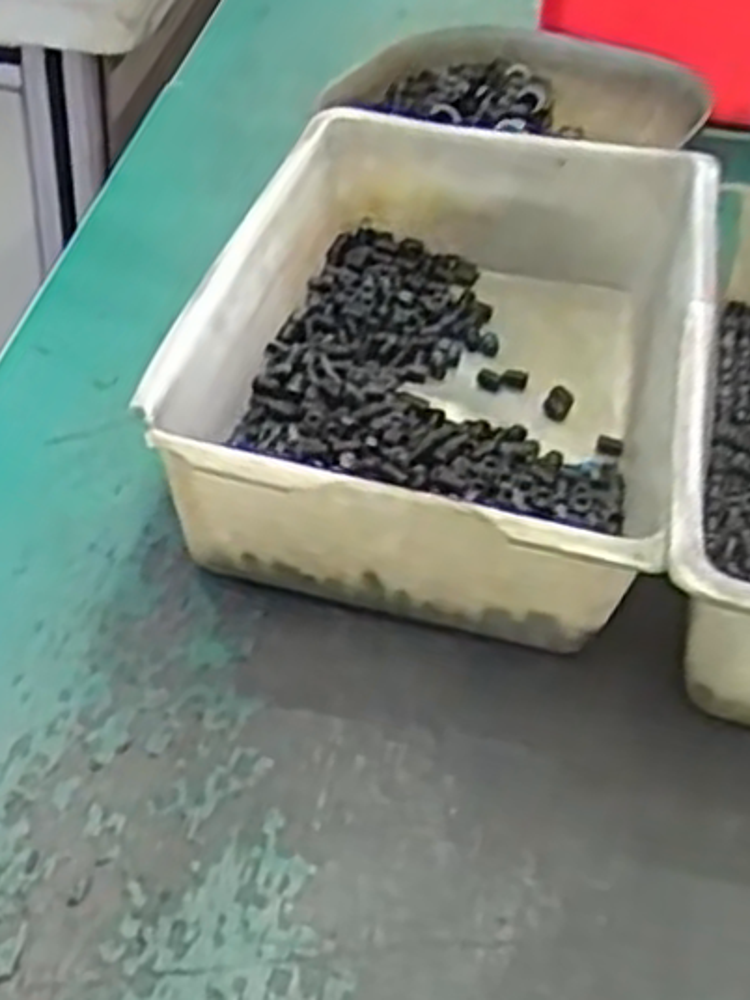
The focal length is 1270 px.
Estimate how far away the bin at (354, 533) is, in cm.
38.2
